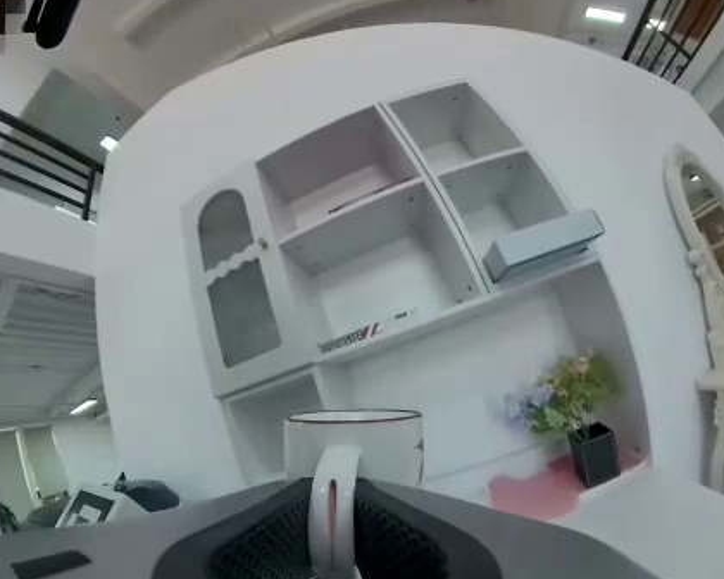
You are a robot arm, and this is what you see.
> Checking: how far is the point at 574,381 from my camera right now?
53.1 centimetres
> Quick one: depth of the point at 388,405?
72.5 centimetres
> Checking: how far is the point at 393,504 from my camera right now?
7.1 centimetres
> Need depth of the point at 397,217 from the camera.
74.4 centimetres
